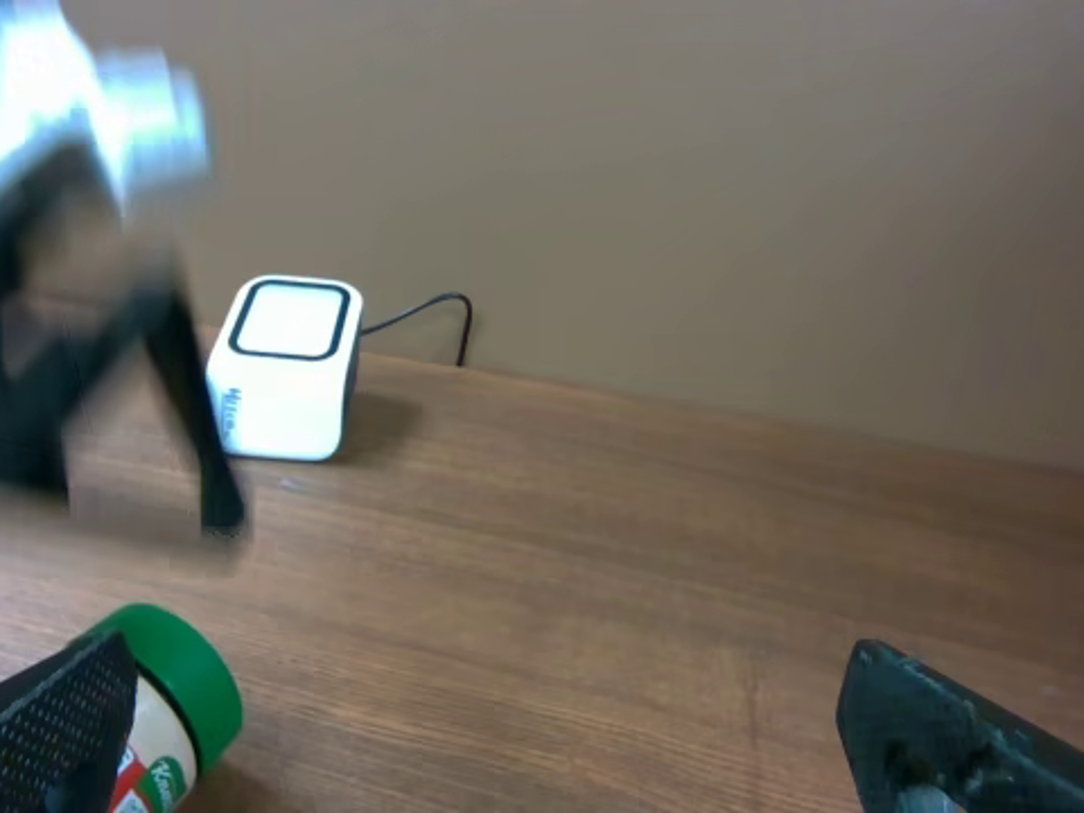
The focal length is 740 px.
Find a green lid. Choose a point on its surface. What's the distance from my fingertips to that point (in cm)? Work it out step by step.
Where the fingertips would meet: at (486, 673), depth ~ 9.5 cm
Green lid: at (175, 656), depth ~ 24.6 cm
Forward = object depth - fingertip depth = 24.6 - 9.5 = 15.1 cm
Right of the fingertips ~ -10.5 cm
Down from the fingertips ~ 5.0 cm
Total distance = sqrt(forward**2 + right**2 + down**2) = sqrt(15.1**2 + (-10.5)**2 + 5.0**2) = 19.1 cm
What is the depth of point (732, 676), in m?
0.346
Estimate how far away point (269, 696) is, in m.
0.310
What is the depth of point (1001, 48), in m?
0.473
